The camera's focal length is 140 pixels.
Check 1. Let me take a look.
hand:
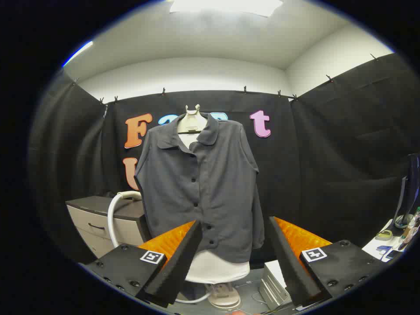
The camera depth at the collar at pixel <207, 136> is 52.9 centimeters.
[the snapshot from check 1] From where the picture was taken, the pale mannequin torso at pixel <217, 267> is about 39.6 centimeters away.
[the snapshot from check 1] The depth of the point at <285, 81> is 159.5 centimeters.
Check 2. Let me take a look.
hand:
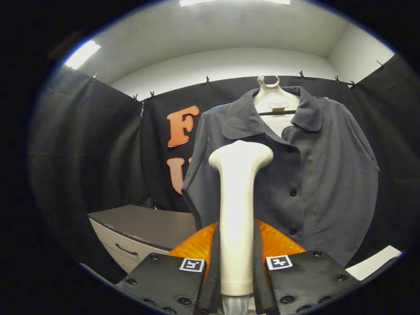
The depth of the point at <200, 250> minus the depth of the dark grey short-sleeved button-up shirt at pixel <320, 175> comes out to -14.0 centimeters.
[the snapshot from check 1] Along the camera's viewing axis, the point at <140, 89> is 129.8 centimeters out.
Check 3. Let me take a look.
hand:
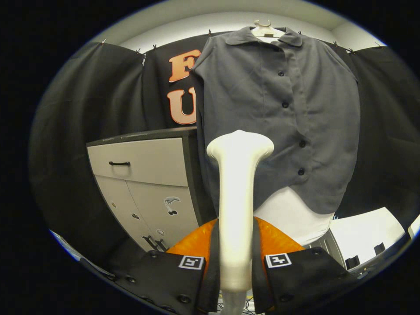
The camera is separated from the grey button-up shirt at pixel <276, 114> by 28.0 centimeters.
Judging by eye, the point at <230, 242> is 9.6 centimeters from the camera.
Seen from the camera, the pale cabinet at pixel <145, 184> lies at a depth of 43.2 centimeters.
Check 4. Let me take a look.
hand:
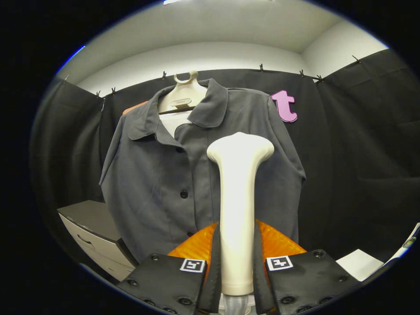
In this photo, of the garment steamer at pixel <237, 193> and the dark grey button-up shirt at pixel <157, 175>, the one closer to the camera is the garment steamer.
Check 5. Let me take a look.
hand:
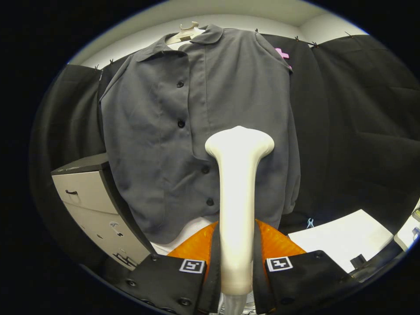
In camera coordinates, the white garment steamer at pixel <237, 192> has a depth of 12.9 centimeters.
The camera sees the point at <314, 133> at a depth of 78.8 centimeters.
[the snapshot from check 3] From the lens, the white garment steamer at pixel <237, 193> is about 12.6 centimeters away.
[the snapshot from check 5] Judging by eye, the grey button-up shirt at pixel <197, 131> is 26.2 centimeters from the camera.
